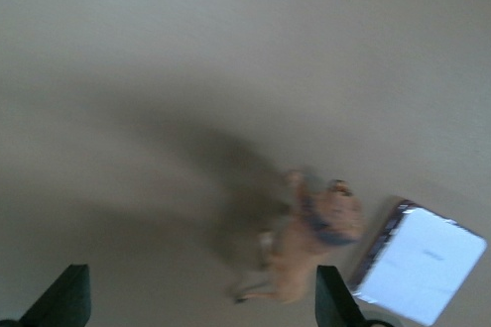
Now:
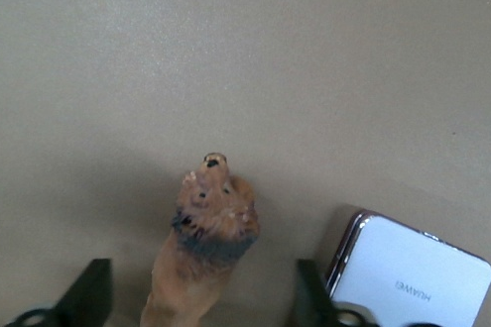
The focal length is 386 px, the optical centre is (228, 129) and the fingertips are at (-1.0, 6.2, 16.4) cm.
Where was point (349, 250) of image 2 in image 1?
[397, 228]
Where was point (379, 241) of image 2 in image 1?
[416, 223]
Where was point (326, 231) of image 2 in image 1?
[379, 211]
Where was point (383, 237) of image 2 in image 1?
[419, 221]
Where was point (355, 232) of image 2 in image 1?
[402, 217]
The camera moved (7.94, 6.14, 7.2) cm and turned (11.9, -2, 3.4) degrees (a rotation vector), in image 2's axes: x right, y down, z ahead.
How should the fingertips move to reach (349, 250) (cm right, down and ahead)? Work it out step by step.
In image 1: (397, 228)
Lens distortion: small
Corrected for the turn = (397, 228) rotated by (-11.9, 2, -3.4) degrees = (436, 310)
Shift in x = 436 − 349 = 87 px
Pixels from centre = 436 − 228 = 208 px
Depth = (focal length × move right − pixels from centre × move ahead) / shift = (386 × 7.94 − 208 × 7.2) / 87 = (3064.84 − 1497.6) / 87 = 1567.24 / 87 = 18.0 cm
Right of the camera = (x − centre x) × depth / focal length = (349 − 228) × 18.0 / 386 = 5.6 cm
Down from the camera = (y − centre y) × depth / focal length = (250 − 129) × 18.0 / 386 = 5.6 cm
From the fingertips = (right, down, depth) − fingertips = (5.6, 5.6, 18.0) − (-1.0, 6.2, 16.4) = (6.6, -0.6, 1.6) cm
Between the fingers? no
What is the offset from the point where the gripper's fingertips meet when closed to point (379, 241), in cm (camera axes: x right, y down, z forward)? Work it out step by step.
In image 1: (416, 223)
Lens distortion: small
Corrected for the turn = (416, 223) rotated by (-11.9, 2, -3.4) degrees = (456, 303)
Shift in x = 456 − 379 = 77 px
Pixels from centre = 456 − 228 = 228 px
Depth = (focal length × move right − pixels from centre × move ahead) / shift = (386 × 7.94 − 228 × 7.2) / 77 = (3064.84 − 1641.6) / 77 = 1423.24 / 77 = 18.5 cm
Right of the camera = (x − centre x) × depth / focal length = (379 − 228) × 18.5 / 386 = 7.2 cm
Down from the camera = (y − centre y) × depth / focal length = (241 − 129) × 18.5 / 386 = 5.4 cm
From the fingertips = (right, down, depth) − fingertips = (7.2, 5.4, 18.5) − (-1.0, 6.2, 16.4) = (8.2, -0.8, 2.1) cm
Between the fingers? no
